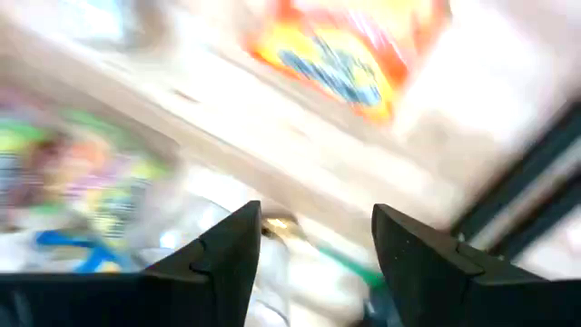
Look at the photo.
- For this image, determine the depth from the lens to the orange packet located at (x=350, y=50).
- Roughly 24.5 centimetres.
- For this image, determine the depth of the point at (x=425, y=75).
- Roughly 27.7 centimetres.
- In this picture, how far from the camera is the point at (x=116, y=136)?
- Roughly 29.5 centimetres.
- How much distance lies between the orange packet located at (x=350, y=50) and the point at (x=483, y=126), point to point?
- Roughly 15.9 centimetres.
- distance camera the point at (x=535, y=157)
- Roughly 28.8 centimetres.
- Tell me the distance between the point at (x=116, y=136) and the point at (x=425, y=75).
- Roughly 30.8 centimetres.
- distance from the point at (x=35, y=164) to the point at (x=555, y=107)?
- Roughly 51.8 centimetres.
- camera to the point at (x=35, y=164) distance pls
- Roughly 30.3 centimetres.
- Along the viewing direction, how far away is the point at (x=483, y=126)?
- Roughly 28.9 centimetres.
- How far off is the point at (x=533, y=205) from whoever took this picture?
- Roughly 30.2 centimetres.
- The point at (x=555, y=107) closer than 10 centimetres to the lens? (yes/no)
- No.
